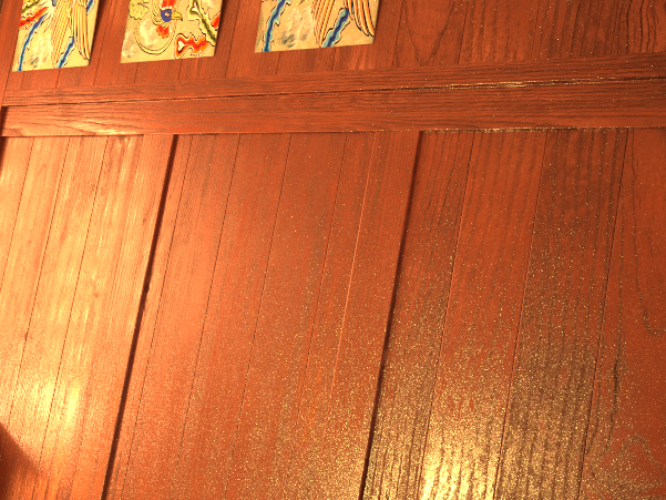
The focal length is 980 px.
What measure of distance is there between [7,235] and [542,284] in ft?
5.99

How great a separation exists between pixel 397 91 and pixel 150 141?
0.83 metres

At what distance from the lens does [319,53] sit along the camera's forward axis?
2431 millimetres

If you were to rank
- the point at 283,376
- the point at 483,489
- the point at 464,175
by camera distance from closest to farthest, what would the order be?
the point at 483,489
the point at 464,175
the point at 283,376

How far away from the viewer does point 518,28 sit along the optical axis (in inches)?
82.5

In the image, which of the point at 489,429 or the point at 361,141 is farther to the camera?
the point at 361,141

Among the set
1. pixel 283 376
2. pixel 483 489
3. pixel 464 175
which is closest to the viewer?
pixel 483 489

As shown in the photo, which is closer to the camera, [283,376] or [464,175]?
[464,175]

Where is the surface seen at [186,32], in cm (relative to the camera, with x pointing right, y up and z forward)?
(-40, 60, 274)

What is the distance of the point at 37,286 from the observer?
2.95 meters

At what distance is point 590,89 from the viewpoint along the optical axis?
6.48 ft

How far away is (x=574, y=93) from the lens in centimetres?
200

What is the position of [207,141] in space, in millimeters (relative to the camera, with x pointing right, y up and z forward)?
(-333, 290, 2643)

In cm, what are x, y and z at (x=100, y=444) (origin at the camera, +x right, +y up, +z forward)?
(-61, -51, 264)

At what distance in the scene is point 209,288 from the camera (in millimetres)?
2526

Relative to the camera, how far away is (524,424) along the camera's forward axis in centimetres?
193

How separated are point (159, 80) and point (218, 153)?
13.1 inches

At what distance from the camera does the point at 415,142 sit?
7.28 ft

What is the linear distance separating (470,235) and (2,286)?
5.34ft

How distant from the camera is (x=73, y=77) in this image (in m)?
3.02

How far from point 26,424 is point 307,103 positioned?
1.25m

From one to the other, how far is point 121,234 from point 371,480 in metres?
1.09

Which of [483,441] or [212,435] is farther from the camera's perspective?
[212,435]
